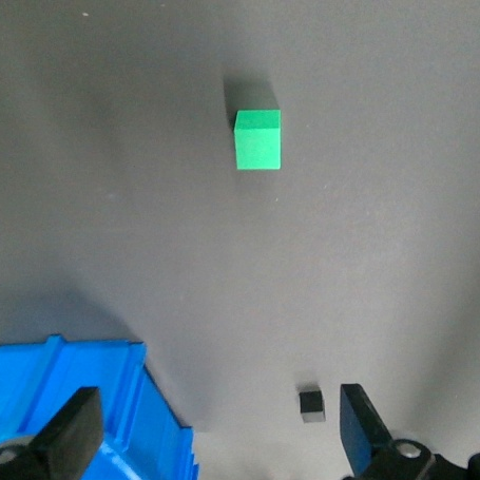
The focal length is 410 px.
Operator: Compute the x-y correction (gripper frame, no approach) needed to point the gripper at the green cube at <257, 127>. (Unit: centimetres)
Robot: It's 1.8 cm to the right and 14.8 cm up.
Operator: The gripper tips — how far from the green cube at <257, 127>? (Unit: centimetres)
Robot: Something like 21.8 cm.
